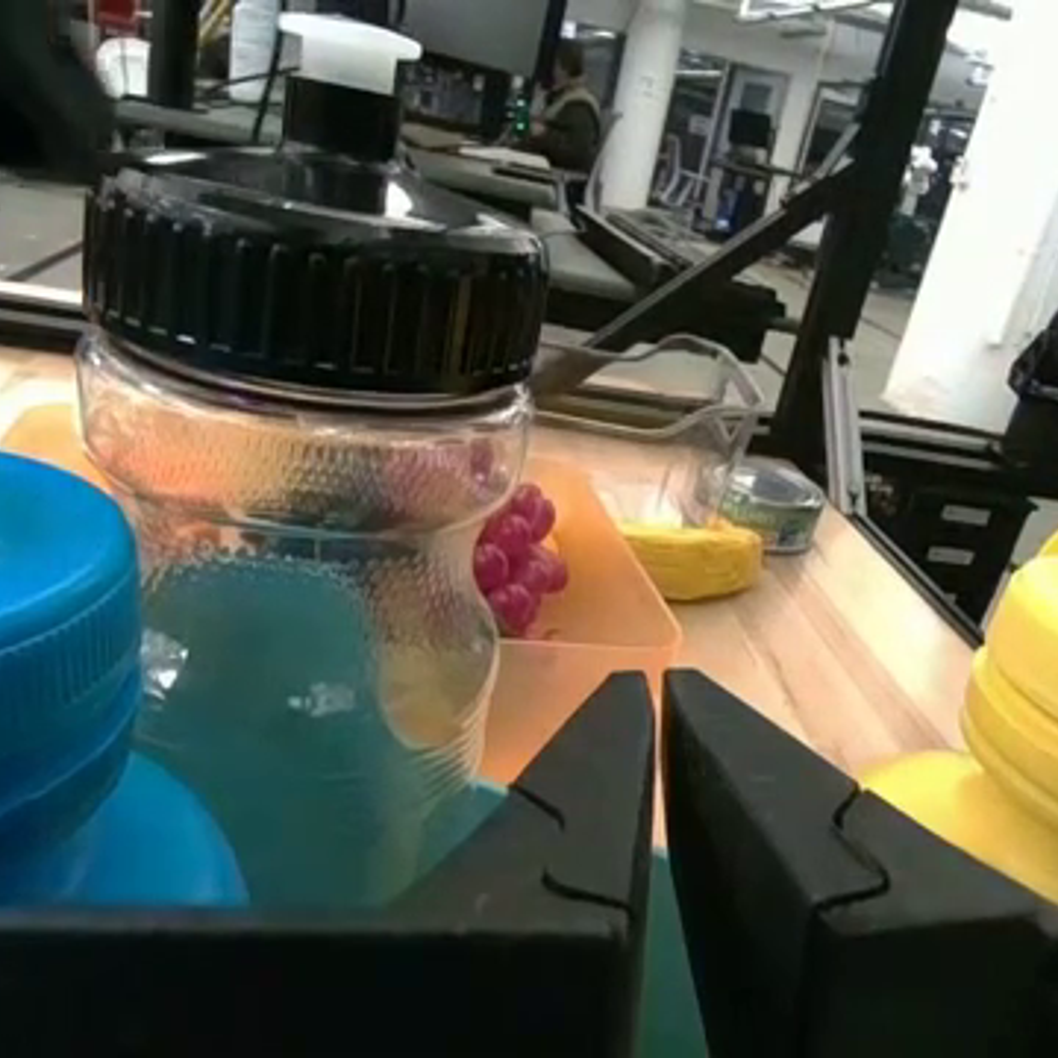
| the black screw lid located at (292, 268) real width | 3.2 cm. |
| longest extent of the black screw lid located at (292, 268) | 6.2 cm. |
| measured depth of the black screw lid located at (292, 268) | 11.8 cm. |
